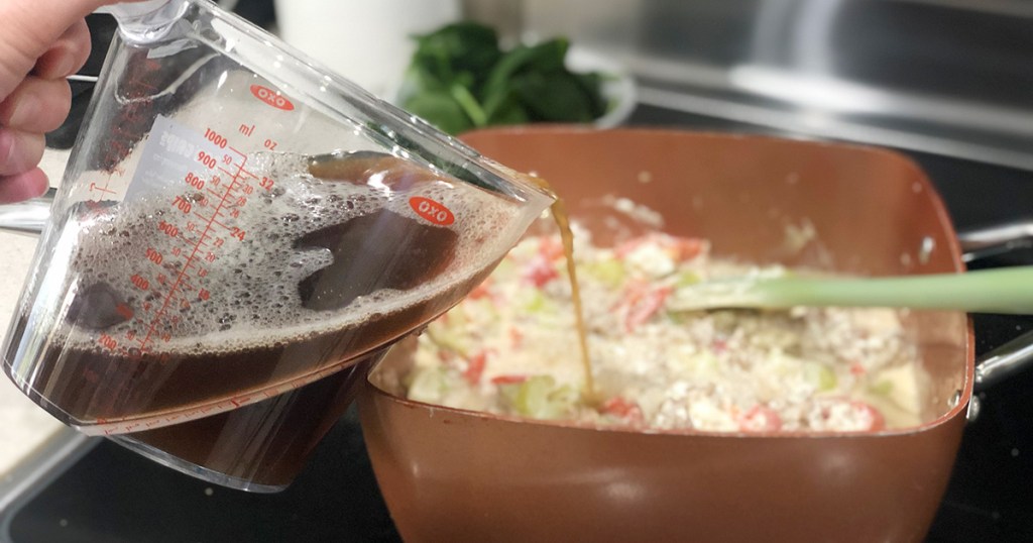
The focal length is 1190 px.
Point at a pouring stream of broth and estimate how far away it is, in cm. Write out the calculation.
Pixel: (572, 278)
Endpoints: (542, 178), (595, 400)
Size in the image = sqrt((595 - 542)^2 + (400 - 178)^2) = 228 px
Physical size ≈ 8.7 cm
Depth = focal length * physical size / size in the image = 1190 * 8.7 / 228 = 45.4 cm
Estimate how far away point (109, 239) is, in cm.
36.6
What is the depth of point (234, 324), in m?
0.365
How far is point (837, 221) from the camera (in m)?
0.595
